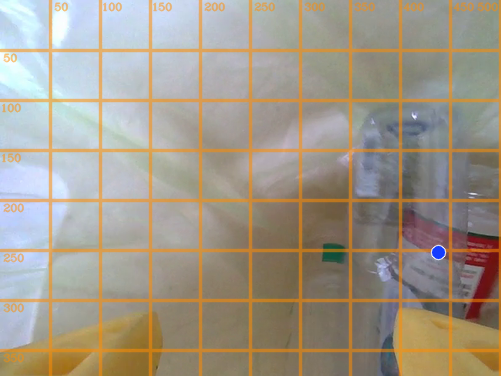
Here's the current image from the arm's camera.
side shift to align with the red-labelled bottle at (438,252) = right: 9.2 cm
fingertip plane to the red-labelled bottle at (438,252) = 8.6 cm
